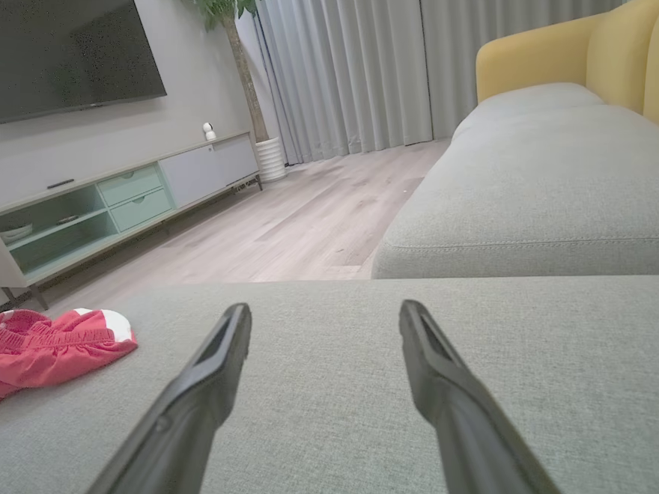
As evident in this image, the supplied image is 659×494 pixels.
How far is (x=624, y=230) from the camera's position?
1.568 feet

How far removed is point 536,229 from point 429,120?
3346 mm

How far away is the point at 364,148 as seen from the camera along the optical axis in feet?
12.88

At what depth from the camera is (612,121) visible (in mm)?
956

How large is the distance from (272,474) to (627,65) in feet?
5.57

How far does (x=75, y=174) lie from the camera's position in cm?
219.2

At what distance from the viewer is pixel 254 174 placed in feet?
10.51

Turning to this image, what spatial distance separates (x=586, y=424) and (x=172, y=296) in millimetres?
517

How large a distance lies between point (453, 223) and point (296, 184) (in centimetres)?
266.1

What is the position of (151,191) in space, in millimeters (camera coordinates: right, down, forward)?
(-1103, -340, 2299)

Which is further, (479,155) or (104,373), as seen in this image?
(479,155)

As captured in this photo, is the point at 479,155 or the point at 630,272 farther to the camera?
the point at 479,155

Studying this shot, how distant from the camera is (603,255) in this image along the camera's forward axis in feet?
1.56

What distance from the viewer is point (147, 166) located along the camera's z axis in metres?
2.28

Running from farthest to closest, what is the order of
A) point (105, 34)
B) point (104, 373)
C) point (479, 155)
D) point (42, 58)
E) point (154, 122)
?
point (154, 122) → point (105, 34) → point (42, 58) → point (479, 155) → point (104, 373)

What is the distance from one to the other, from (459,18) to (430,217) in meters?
3.28

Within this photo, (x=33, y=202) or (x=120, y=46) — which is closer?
(x=33, y=202)

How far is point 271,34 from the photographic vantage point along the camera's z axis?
3.84 metres

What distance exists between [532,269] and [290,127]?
3939mm

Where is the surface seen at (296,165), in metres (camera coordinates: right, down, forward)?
(-0.377, -0.902, 4.240)

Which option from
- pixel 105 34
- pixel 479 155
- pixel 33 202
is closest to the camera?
pixel 479 155

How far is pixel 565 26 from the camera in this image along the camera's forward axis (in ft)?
7.44

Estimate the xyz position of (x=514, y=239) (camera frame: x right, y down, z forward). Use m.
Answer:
(0.263, -0.010, 0.533)
